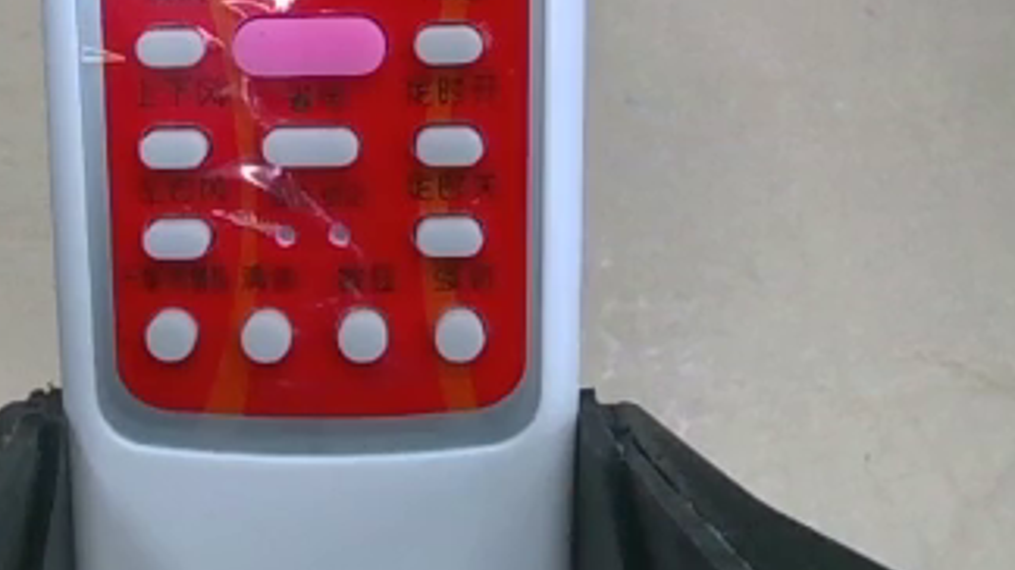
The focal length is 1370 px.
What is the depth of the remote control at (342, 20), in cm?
13.0
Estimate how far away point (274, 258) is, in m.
0.133
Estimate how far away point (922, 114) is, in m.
0.379
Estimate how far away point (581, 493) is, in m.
0.119
